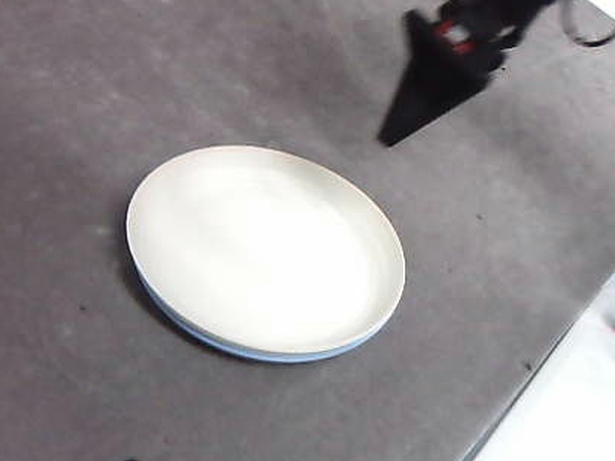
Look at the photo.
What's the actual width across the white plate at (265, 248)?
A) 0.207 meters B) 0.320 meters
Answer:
A
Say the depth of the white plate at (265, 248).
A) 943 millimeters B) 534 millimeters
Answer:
B
